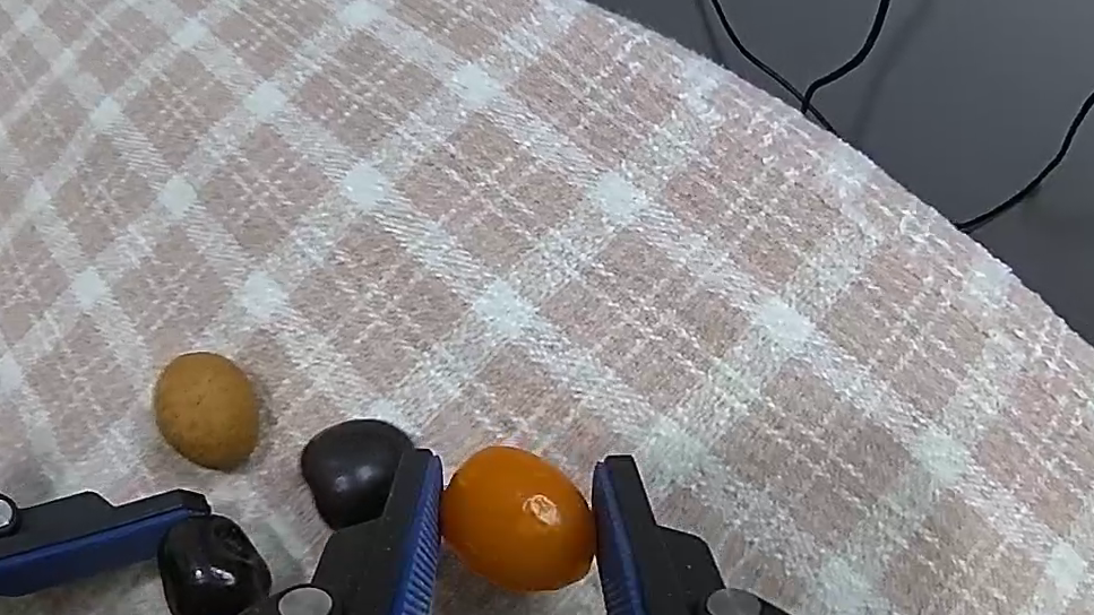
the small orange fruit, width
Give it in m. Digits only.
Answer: 0.030
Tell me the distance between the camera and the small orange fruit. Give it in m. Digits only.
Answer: 0.116
